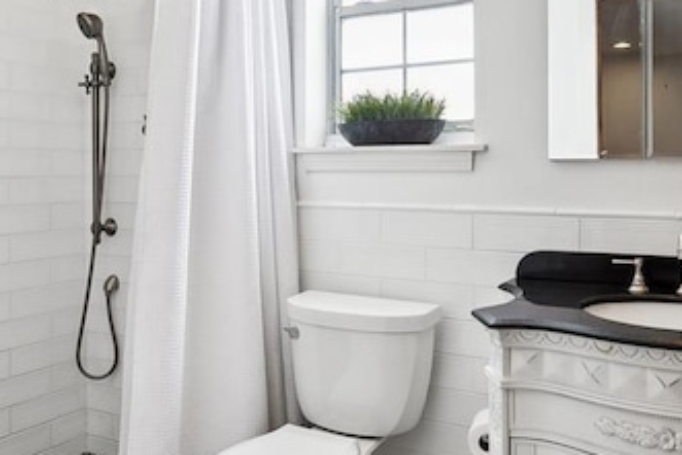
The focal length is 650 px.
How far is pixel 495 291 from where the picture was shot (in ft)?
6.39

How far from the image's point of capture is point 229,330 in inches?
82.7

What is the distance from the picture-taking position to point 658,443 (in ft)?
4.06

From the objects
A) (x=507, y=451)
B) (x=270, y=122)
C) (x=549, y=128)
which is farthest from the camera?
(x=270, y=122)

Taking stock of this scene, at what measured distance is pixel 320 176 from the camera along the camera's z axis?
2280mm

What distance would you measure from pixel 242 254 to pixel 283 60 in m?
0.67

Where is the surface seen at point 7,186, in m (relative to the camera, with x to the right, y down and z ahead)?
(-1.22, -0.17, 2.66)

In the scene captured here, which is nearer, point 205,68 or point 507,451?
point 507,451

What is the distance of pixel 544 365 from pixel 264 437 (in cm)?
90

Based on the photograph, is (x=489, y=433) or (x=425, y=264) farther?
(x=425, y=264)

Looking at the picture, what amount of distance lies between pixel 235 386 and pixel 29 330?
43.0 inches

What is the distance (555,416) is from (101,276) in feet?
6.80

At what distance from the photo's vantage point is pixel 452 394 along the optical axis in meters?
2.05

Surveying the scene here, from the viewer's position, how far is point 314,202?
2.30 meters

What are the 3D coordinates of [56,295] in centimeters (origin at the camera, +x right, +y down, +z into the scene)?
(-111, 26, 285)

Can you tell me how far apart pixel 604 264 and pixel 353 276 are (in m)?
0.84

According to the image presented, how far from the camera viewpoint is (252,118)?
2.12 metres

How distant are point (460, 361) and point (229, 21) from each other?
1.28 m

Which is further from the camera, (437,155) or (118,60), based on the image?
(118,60)

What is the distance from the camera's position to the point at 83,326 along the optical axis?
2870 mm

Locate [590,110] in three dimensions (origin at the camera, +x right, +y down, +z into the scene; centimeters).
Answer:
(71, -33, 175)

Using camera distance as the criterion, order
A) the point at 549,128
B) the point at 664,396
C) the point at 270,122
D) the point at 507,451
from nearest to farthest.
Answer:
the point at 664,396
the point at 507,451
the point at 549,128
the point at 270,122

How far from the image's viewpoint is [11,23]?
264cm
